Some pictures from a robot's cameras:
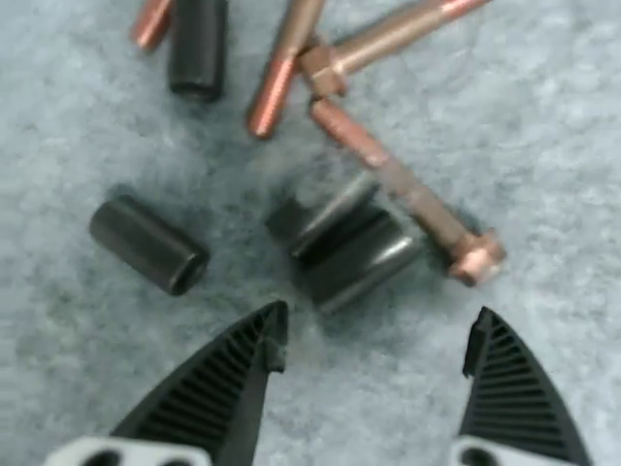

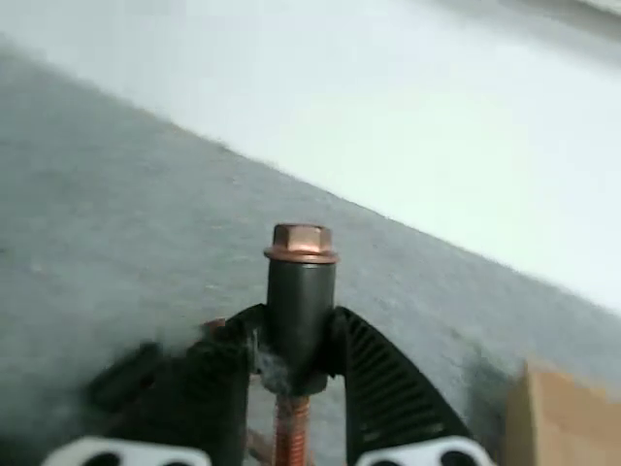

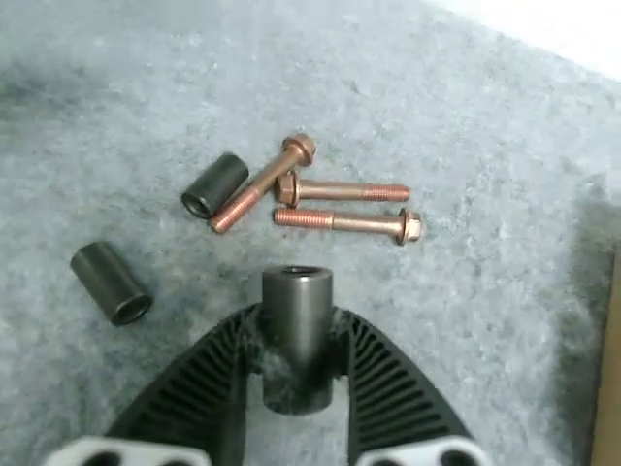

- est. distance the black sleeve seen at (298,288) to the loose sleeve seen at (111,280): 10.4cm
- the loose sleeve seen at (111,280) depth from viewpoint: 17.8cm
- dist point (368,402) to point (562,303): 18.2cm
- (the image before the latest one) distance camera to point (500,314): 39.0cm
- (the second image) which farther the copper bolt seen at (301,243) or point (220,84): point (220,84)
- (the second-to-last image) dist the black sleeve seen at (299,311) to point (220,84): 42.0cm
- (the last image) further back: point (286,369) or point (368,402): point (286,369)
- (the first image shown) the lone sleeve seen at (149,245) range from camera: 13.4cm
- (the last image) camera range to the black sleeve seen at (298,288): 11.1cm
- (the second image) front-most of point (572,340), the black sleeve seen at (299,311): the black sleeve seen at (299,311)
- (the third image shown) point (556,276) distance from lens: 24.1cm
